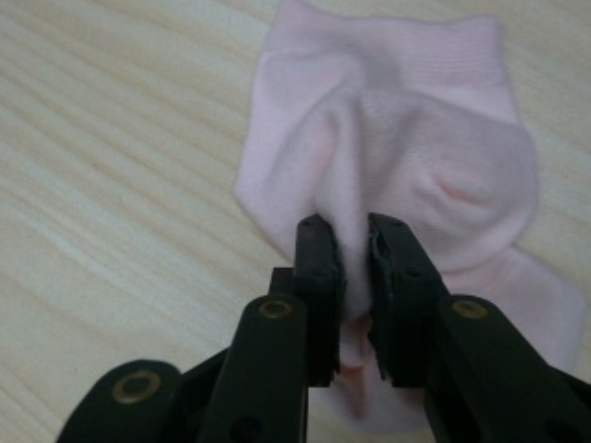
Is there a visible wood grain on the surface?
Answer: Yes, there is.
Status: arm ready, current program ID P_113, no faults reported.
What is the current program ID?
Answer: The current program ID is P_113.
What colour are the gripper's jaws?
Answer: The gripper's jaws are black.
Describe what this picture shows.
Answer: A black gripper is pinching a pale pink sock lying on a light wood-grain surface.
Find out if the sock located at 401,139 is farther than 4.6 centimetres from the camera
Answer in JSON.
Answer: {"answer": true}
